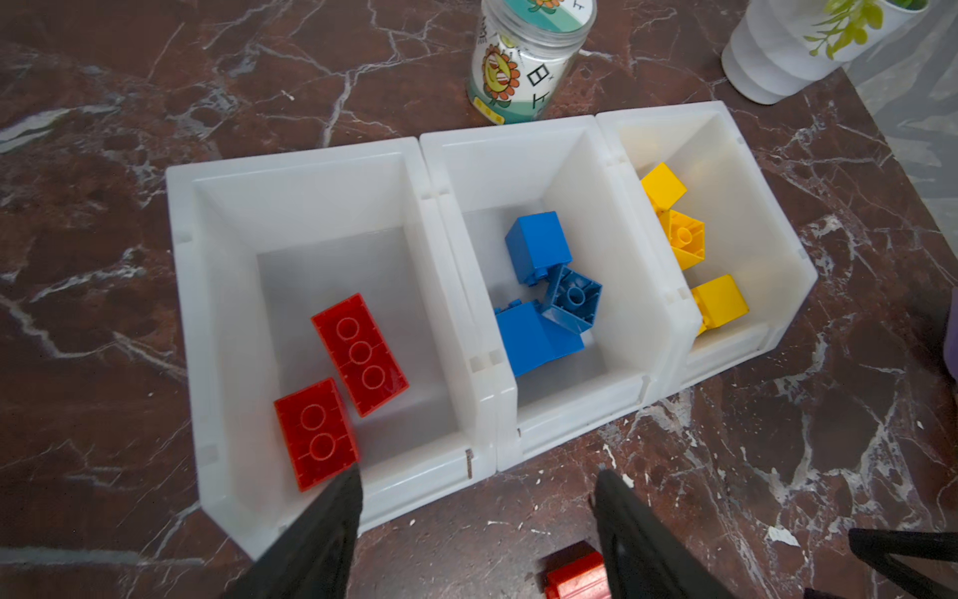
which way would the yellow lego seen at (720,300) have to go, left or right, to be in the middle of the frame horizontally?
left
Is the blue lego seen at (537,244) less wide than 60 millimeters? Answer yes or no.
yes
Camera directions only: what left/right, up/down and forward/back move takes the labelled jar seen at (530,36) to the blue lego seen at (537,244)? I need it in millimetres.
right: 6 millimeters, down: 134 millimeters and forward: 7 millimeters
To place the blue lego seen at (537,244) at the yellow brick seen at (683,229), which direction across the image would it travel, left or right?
right
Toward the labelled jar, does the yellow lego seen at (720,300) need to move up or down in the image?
up
